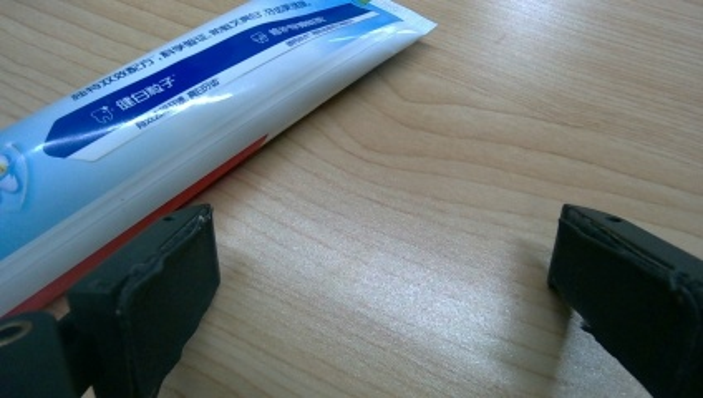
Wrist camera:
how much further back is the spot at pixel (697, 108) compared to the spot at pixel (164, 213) About 2.7 centimeters
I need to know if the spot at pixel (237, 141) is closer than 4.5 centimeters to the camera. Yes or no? No
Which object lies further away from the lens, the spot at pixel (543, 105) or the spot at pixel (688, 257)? The spot at pixel (543, 105)
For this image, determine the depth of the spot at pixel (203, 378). About 8.9 centimeters
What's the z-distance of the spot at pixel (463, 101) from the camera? About 12.8 centimeters
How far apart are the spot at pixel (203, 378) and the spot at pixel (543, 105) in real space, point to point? About 13.6 centimeters
